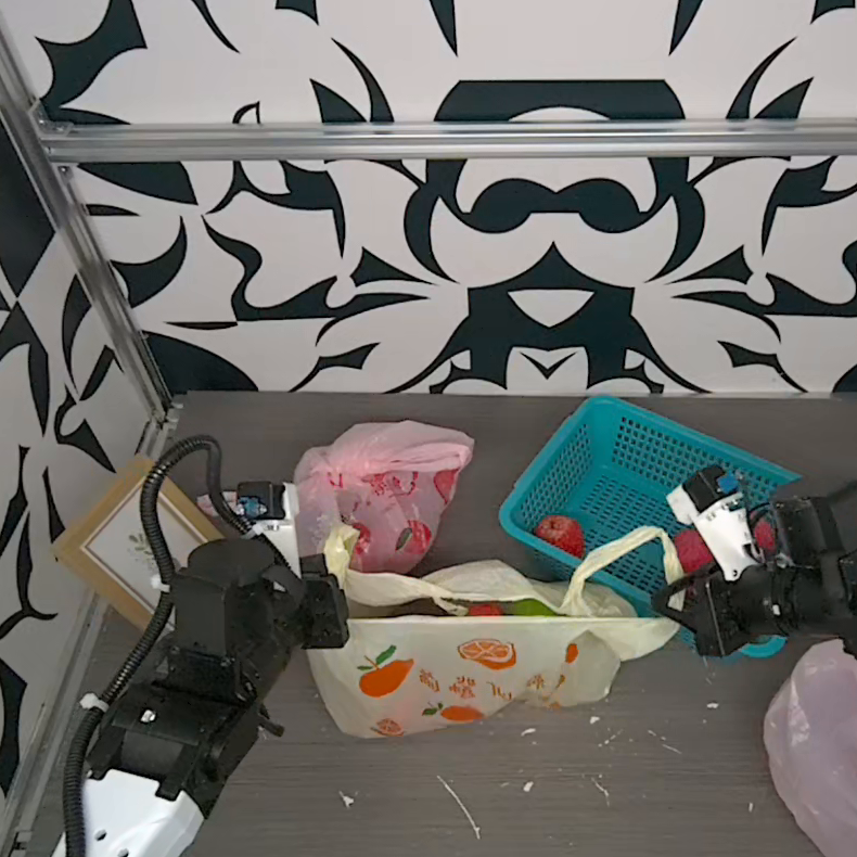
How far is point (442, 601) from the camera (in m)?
0.792
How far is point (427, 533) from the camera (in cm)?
100.0
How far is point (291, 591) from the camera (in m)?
0.662
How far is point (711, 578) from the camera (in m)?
0.649
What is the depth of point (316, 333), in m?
1.176
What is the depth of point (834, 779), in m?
0.738
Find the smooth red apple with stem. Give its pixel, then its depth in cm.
(554, 529), 100.9 cm
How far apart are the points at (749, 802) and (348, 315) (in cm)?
79.5
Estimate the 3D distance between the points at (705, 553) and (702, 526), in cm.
2.4
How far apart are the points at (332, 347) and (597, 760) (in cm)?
68.2
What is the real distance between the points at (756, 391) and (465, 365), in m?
0.449
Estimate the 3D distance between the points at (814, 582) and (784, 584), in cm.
2.3
